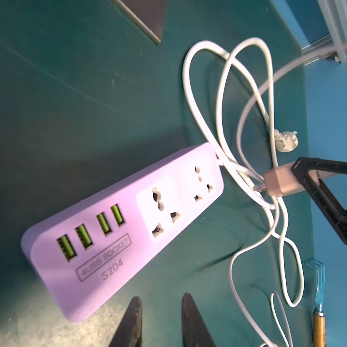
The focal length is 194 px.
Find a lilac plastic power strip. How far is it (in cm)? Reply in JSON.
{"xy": [128, 228], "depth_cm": 11.7}
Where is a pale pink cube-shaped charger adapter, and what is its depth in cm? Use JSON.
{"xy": [281, 182], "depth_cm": 21.3}
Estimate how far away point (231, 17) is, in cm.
26.4
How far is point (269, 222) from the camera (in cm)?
31.0
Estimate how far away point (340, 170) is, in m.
0.180
